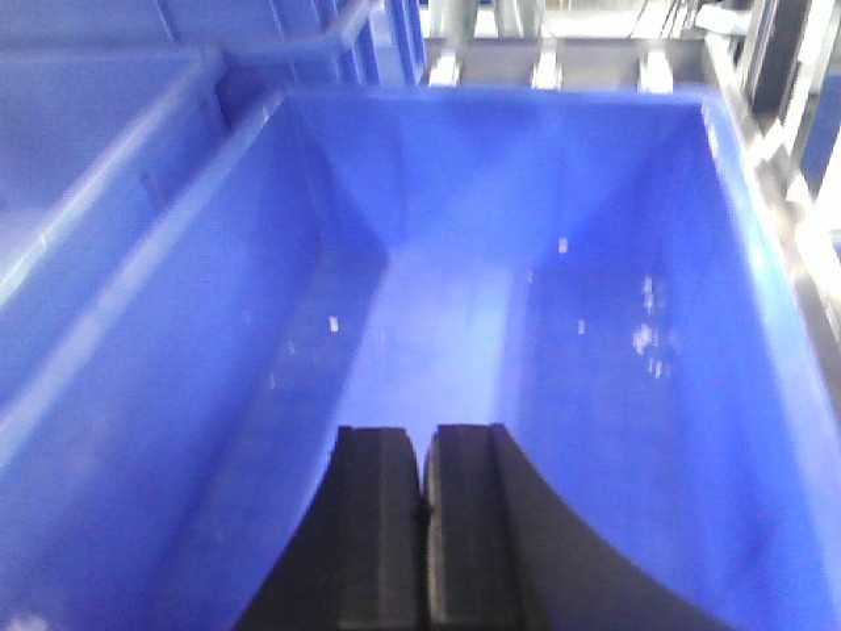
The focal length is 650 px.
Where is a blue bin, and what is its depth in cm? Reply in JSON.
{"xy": [544, 263], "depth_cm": 59.2}
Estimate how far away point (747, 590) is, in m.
0.30
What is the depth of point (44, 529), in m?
0.30
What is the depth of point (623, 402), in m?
0.48
